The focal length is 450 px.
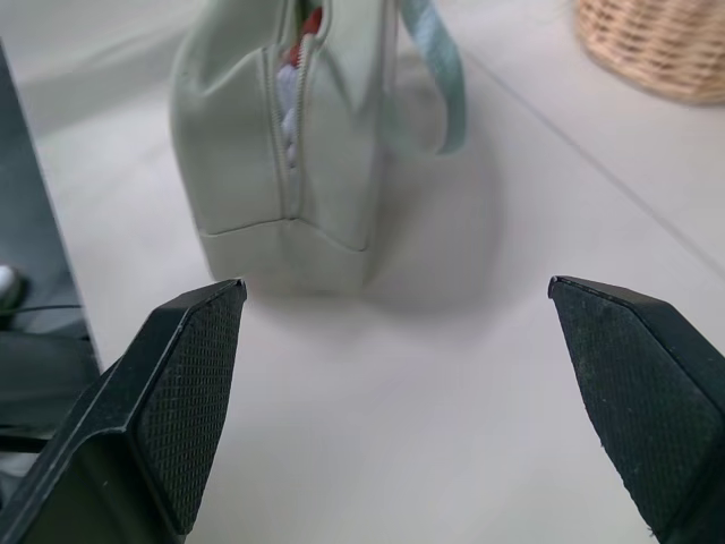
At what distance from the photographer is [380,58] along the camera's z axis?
19.8 cm

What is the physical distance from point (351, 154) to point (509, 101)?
0.784ft

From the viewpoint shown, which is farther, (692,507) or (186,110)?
(186,110)

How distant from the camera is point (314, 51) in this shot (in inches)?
7.53

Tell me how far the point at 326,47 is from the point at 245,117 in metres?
0.047

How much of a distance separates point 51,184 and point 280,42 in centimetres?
25.4

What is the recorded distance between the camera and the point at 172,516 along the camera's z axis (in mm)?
64

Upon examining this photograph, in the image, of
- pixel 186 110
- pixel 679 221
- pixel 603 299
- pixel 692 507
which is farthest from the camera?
pixel 679 221

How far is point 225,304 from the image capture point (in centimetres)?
9.0

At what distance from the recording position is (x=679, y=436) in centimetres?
6.2

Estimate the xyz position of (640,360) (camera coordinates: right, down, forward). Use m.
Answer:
(0.046, 0.014, 0.071)

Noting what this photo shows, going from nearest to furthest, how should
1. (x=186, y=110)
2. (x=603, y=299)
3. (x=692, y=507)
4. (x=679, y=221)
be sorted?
(x=692, y=507), (x=603, y=299), (x=186, y=110), (x=679, y=221)

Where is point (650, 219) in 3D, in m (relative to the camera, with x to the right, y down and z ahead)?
(0.206, -0.037, 0.311)

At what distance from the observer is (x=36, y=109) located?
1.305 ft

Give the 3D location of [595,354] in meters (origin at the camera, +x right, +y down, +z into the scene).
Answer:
(0.045, 0.016, 0.085)

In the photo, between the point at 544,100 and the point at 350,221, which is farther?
the point at 544,100

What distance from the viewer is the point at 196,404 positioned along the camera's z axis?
72 mm

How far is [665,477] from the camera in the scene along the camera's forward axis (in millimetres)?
65

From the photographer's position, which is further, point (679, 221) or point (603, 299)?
point (679, 221)

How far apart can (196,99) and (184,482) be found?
17.1cm

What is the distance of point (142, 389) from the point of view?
6.0 centimetres

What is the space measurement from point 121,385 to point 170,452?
0.039ft

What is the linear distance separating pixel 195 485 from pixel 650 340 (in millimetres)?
75
